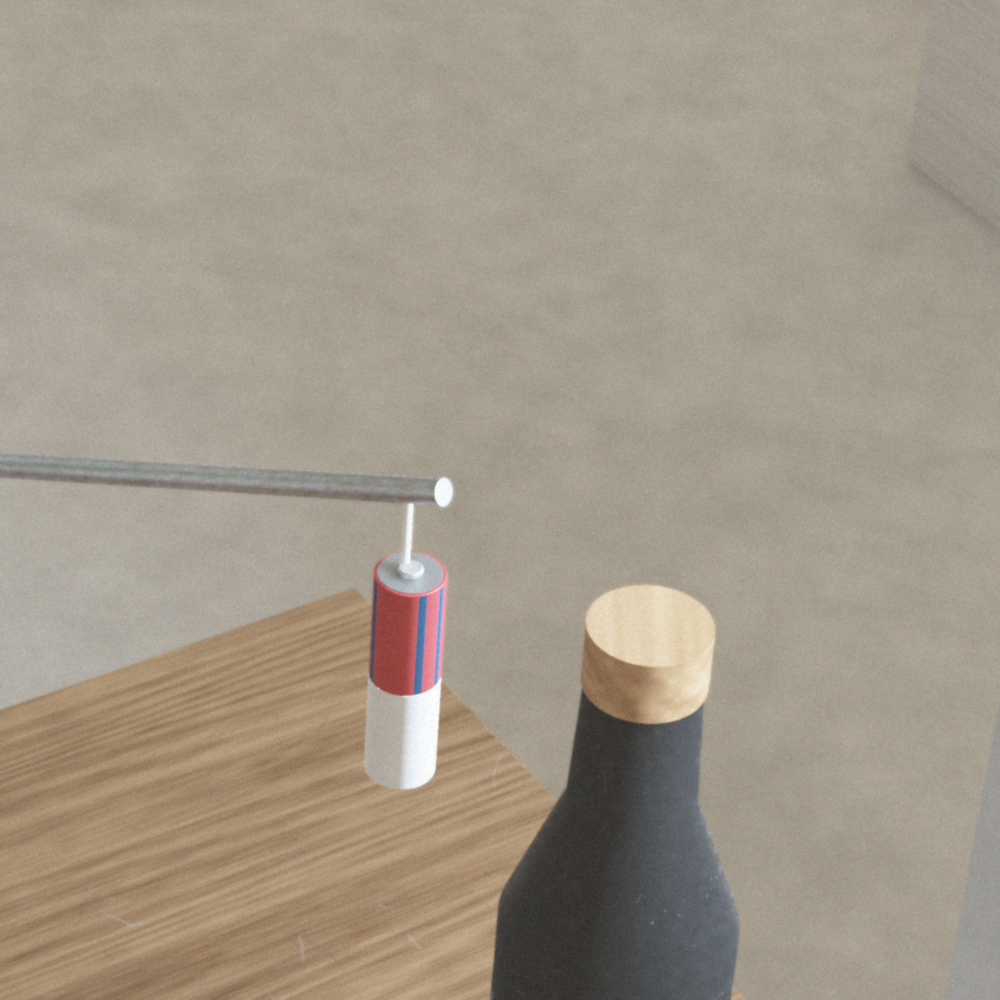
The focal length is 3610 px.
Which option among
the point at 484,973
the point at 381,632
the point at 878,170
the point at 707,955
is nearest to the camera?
the point at 381,632

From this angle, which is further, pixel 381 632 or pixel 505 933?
pixel 505 933

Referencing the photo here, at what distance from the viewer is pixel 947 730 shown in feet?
8.239

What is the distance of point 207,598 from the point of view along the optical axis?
8.463 feet

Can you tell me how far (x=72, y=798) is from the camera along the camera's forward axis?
1119 mm

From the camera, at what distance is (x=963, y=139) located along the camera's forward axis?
303.9 cm

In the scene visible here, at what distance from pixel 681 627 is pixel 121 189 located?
7.290 feet

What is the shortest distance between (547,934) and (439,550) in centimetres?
177.5

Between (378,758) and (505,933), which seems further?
(505,933)

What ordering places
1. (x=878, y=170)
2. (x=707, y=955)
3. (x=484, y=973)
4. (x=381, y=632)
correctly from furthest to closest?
(x=878, y=170), (x=484, y=973), (x=707, y=955), (x=381, y=632)

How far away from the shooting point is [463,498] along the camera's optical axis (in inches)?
106.03

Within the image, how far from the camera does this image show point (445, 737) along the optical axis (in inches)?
45.39

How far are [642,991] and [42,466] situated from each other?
21.5 centimetres

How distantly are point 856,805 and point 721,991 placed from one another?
1573mm

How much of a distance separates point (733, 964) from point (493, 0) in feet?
8.157

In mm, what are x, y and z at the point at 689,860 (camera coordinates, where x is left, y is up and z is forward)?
(-45, -86, 862)

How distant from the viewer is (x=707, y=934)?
0.871 m

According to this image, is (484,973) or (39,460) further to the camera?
(484,973)

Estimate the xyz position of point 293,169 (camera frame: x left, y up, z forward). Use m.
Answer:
(0.174, 0.279, 3.050)

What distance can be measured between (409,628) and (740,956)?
165.0 cm

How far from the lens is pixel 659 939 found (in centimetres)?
86.2

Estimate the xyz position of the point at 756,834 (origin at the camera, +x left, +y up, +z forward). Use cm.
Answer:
(-17.1, -22.3, 241.3)

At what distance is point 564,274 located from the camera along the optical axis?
294.5cm
